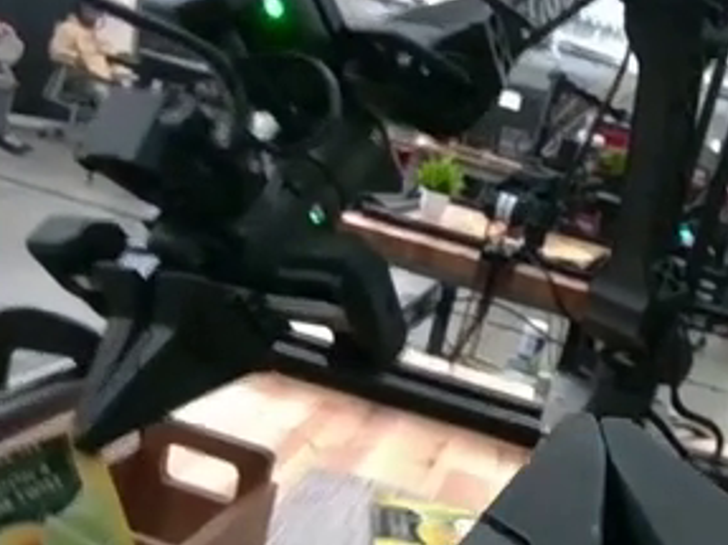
In terms of distance to the camera, which is greater: the spot at x=125, y=254 or the green-yellow tea sachet at pixel x=21, y=538? Answer in a sentence.
From the camera's viewpoint, the farther of the spot at x=125, y=254 and the green-yellow tea sachet at pixel x=21, y=538 is the spot at x=125, y=254.
how far away is the spot at x=429, y=16 from the spot at x=254, y=107
Answer in a sentence.
Measured point to point, the spot at x=254, y=107 and the spot at x=429, y=16 are 12.1 centimeters apart.
Depth reading at the spot at x=348, y=343? Answer in a sentence.
Seen from the camera, the spot at x=348, y=343 lies at a depth of 35.7 centimeters.
